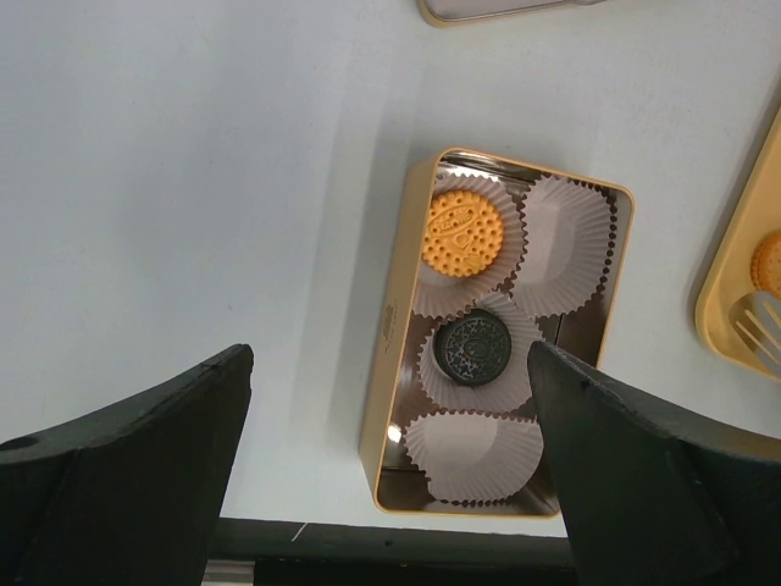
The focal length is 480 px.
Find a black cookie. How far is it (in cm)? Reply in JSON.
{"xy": [472, 347], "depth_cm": 27.9}
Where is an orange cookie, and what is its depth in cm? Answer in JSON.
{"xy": [465, 231], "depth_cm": 26.1}
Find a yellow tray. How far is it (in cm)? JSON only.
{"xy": [758, 214], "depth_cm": 32.8}
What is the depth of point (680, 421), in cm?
8.4
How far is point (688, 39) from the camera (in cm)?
30.1
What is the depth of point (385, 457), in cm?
27.4
